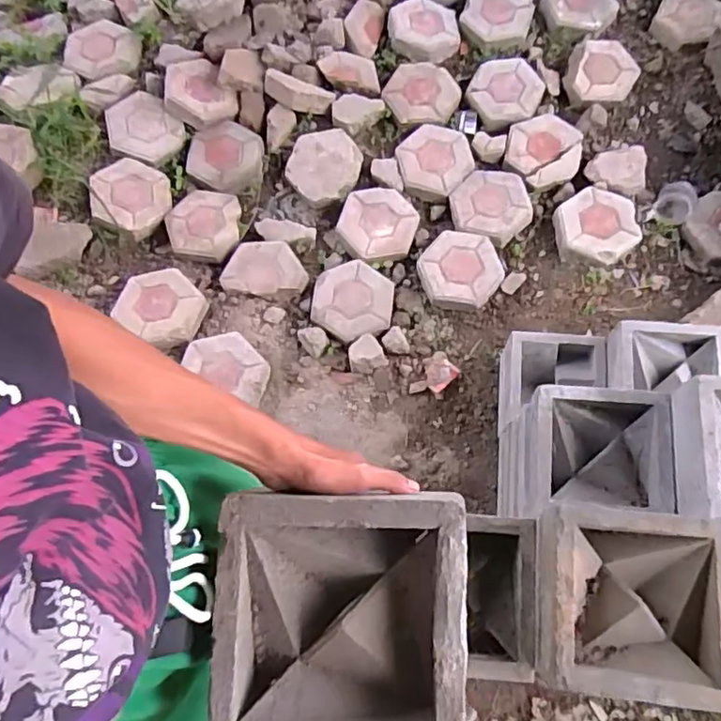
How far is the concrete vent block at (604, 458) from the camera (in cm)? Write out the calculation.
Opposite edges: (515, 448), (673, 448)
True span ≈ 24.9 cm
Span in the image = 673 - 515 = 158 px
Focal length ≈ 590 px
Distance from the camera = focal length × true span / span in the image = 590 × 24.9 / 158 = 93.0 cm
